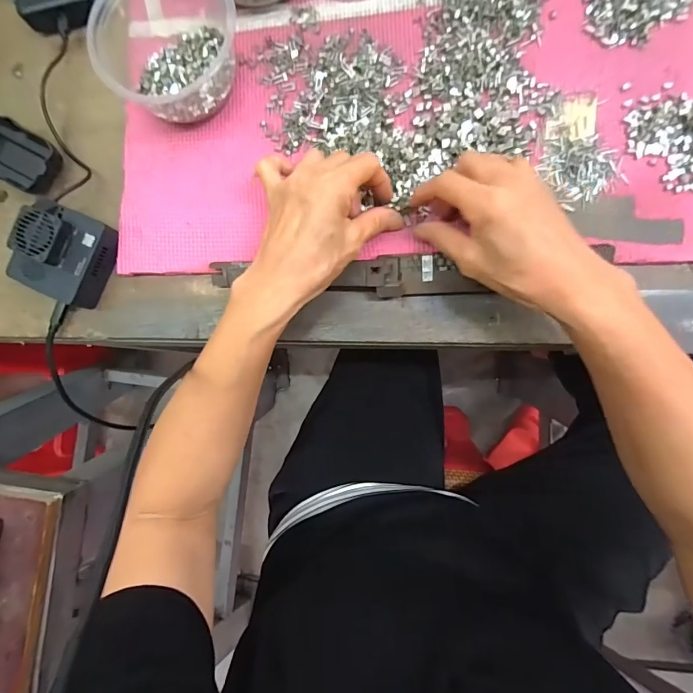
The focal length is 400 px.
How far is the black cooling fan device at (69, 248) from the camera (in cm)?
35.3
